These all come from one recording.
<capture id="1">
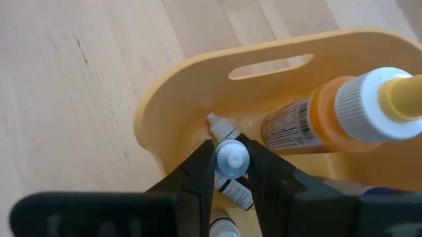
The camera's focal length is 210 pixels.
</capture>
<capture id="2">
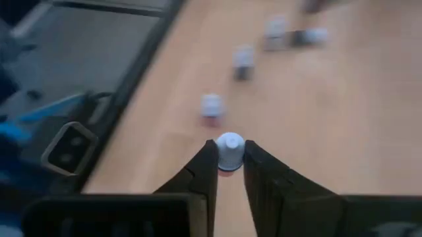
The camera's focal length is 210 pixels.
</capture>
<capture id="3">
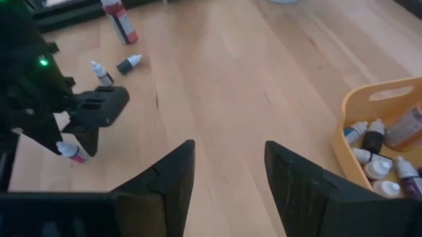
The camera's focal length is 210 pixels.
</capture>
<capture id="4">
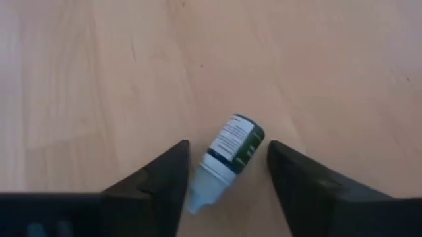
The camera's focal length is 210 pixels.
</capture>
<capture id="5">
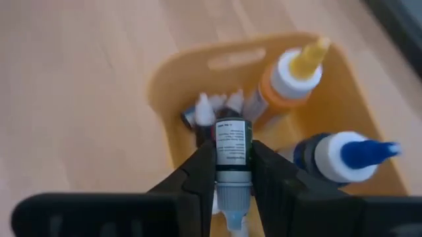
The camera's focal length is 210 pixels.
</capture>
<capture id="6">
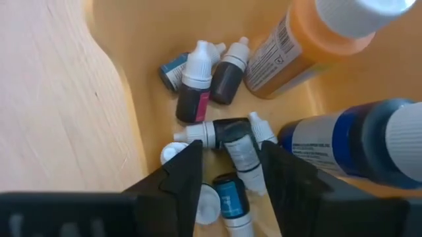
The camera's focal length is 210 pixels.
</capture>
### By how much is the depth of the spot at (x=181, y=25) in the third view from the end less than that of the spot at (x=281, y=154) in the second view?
9 cm

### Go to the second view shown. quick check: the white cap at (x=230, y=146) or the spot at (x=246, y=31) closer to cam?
the white cap at (x=230, y=146)

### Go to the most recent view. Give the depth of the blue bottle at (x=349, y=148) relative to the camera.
9 cm

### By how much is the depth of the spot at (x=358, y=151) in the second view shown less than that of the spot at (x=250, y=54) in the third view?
16 cm

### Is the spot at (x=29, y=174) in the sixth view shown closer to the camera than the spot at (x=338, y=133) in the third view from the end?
no

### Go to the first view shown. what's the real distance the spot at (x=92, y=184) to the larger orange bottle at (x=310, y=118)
15 cm

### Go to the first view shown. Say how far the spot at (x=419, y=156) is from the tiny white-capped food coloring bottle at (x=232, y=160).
10 cm

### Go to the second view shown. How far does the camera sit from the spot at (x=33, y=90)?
148 cm

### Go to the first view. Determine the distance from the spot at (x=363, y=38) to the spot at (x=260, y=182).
9 cm

